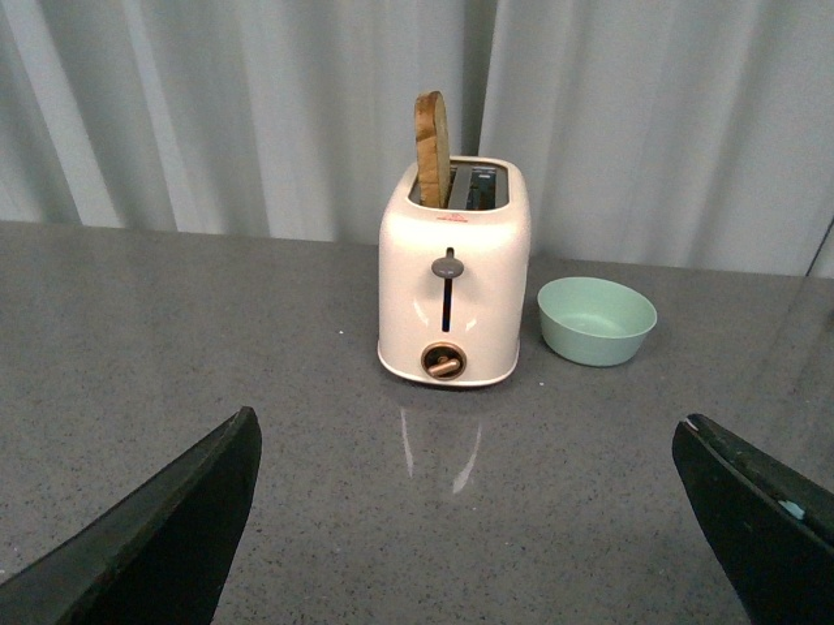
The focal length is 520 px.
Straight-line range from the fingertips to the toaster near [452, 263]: 30 centimeters.
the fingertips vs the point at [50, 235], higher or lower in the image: Lower.
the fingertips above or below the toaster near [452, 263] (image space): Below.
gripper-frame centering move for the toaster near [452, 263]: Right 2 centimeters; down 9 centimeters.
